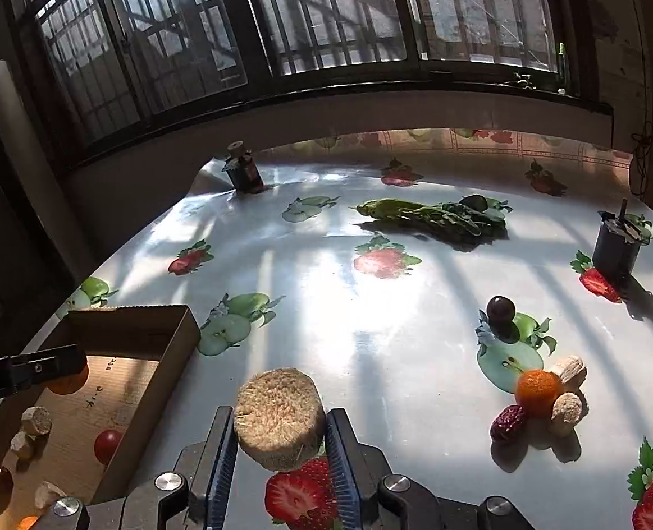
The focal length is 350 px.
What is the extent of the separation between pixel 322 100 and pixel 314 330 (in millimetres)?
1067

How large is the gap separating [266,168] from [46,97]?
178.2cm

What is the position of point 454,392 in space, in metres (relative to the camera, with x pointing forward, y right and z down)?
(0.225, 0.095, 0.088)

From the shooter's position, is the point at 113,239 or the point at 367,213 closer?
the point at 367,213

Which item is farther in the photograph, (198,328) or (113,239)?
(113,239)

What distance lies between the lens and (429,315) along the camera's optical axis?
0.294 m

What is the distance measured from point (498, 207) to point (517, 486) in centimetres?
38.3

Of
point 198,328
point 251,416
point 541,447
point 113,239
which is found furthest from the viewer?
point 113,239

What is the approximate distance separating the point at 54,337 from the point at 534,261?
0.566 m

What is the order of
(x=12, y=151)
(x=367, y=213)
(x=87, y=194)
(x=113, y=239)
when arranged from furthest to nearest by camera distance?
(x=113, y=239), (x=87, y=194), (x=12, y=151), (x=367, y=213)

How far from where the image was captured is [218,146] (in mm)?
1325

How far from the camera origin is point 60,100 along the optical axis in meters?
1.430

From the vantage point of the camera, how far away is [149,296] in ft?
1.295

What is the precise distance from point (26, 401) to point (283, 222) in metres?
0.414

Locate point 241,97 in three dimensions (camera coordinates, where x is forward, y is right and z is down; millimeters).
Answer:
(1331, -332, -734)

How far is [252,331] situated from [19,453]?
271 mm

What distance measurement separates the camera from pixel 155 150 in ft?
4.521

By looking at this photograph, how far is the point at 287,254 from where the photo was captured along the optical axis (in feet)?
1.358

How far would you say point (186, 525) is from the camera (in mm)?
52

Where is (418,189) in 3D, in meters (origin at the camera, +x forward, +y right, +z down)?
(0.523, 0.145, -0.121)

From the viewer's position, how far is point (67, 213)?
1531 mm

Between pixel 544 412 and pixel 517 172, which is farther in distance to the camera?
pixel 517 172

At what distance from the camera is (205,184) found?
665 mm
